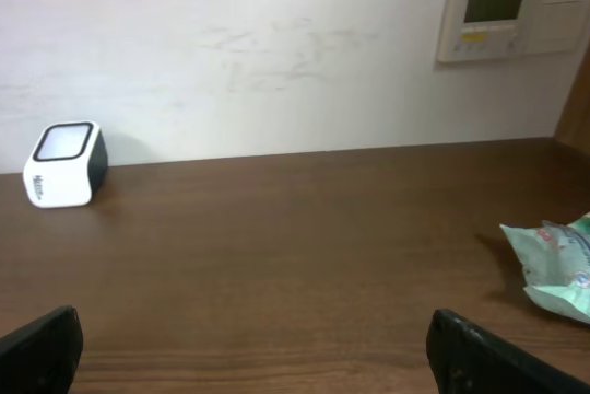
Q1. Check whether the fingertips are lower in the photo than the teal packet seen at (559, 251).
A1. Yes.

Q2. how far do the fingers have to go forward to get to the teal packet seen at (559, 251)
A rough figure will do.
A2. Estimated 19 cm.

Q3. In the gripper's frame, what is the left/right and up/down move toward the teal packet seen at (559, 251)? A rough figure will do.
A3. It's 27 cm to the right and 10 cm down.

